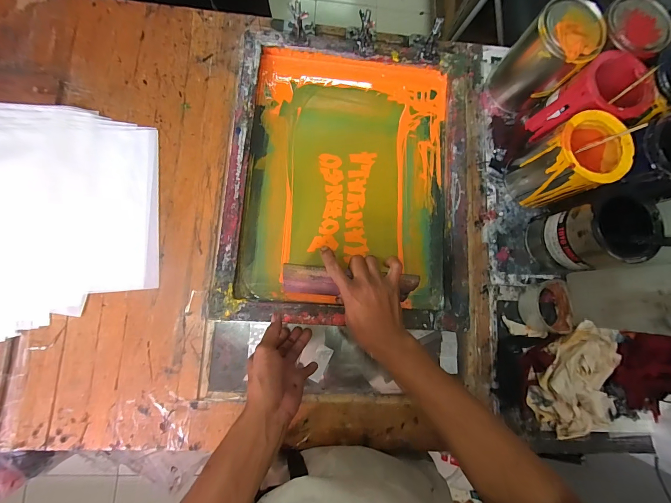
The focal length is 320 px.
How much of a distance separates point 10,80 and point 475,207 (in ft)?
2.682

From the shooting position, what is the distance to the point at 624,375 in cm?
54.2

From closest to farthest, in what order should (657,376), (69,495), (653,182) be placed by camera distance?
(653,182)
(657,376)
(69,495)

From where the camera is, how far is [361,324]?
0.411 m

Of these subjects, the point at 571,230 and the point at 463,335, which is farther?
the point at 463,335

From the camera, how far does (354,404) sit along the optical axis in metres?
0.514

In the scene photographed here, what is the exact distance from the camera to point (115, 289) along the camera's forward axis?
19.58 inches

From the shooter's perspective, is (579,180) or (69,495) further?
(69,495)

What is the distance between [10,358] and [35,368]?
0.116 ft

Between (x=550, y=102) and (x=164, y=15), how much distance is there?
70.2 cm

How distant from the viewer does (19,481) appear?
0.643 m

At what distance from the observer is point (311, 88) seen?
0.583 m

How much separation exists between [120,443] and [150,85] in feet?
1.903

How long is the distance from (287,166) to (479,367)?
47.5cm

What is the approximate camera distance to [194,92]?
1.855ft

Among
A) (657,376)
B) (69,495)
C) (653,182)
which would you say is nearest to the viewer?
(653,182)

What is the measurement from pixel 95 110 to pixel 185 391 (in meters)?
0.485

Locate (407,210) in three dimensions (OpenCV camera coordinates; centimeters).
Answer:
(12.7, -7.2, 56.3)

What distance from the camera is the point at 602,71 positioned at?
496mm

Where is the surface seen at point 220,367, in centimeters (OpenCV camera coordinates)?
(-18.1, 18.3, 50.2)

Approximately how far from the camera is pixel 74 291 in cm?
48.5

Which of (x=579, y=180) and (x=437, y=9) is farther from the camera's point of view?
(x=437, y=9)

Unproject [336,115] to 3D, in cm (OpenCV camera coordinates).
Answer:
(0.1, -24.6, 58.0)
